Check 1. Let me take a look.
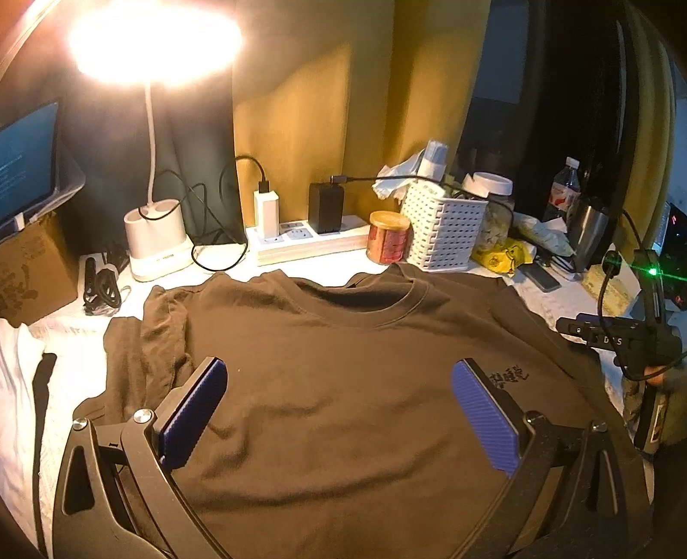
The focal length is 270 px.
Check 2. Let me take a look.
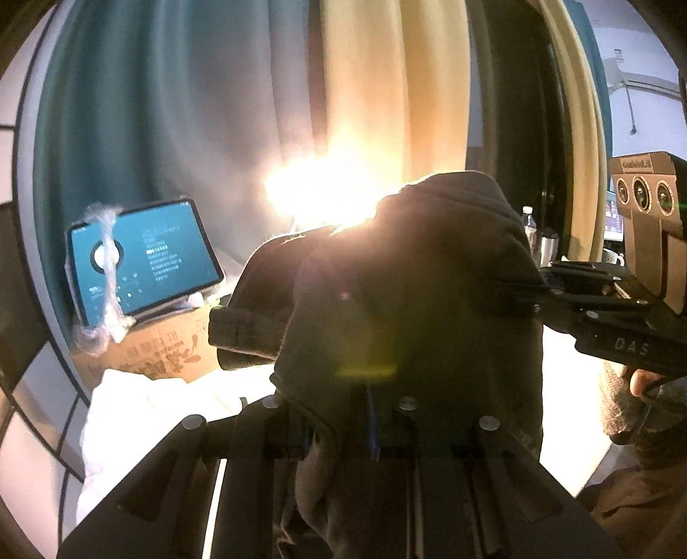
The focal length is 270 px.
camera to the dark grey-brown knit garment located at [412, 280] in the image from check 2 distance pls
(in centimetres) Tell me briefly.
About 11.4 centimeters.
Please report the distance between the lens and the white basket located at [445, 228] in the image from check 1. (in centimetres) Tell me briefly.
31.2 centimeters from the camera.
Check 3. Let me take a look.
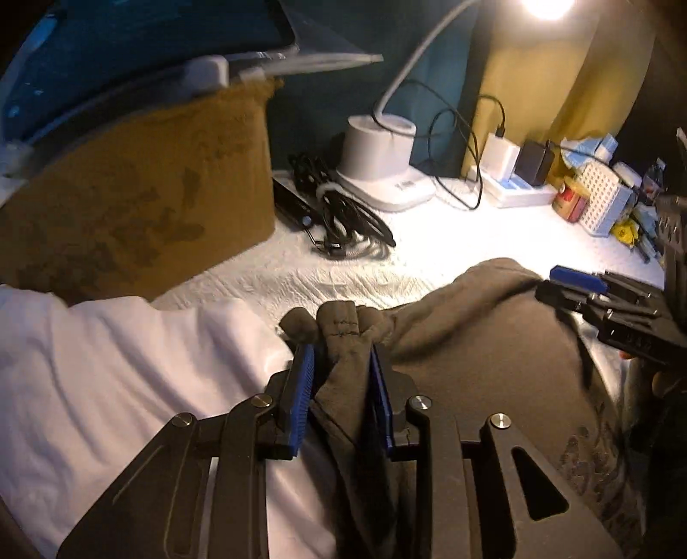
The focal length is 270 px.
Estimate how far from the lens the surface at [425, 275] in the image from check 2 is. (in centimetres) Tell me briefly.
Close to 11.5 centimeters.
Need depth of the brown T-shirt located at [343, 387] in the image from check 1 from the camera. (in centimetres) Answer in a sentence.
Its depth is about 20.1 centimeters.
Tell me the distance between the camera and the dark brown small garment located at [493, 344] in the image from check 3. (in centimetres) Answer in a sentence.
Its depth is about 13.5 centimeters.
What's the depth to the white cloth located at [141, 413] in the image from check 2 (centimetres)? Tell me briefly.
Roughly 21.5 centimeters from the viewpoint.
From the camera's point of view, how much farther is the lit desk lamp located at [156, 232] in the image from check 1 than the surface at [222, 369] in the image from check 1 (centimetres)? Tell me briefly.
Around 19.2 centimeters, I think.
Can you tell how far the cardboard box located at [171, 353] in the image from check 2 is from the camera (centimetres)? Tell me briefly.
Roughly 31.6 centimeters.
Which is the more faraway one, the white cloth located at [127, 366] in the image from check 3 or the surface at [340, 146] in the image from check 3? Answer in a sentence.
I think the surface at [340, 146] in the image from check 3.
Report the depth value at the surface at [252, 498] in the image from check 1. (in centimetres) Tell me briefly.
Maybe 11.8 centimeters.
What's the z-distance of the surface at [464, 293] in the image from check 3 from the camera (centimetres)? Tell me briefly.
About 15.8 centimeters.
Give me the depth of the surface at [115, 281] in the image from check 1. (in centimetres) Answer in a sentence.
I'd say 24.5 centimeters.
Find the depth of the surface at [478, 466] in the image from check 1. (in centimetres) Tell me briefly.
Close to 14.4 centimeters.
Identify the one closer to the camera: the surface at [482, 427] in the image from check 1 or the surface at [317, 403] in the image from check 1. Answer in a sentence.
That would be the surface at [482, 427] in the image from check 1.
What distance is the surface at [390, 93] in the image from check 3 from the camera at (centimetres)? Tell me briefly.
Looks like 22.4 centimeters.
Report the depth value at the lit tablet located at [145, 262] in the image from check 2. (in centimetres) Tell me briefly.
Looks like 29.9 centimeters.
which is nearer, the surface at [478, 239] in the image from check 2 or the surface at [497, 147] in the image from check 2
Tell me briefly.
Closer: the surface at [478, 239] in the image from check 2
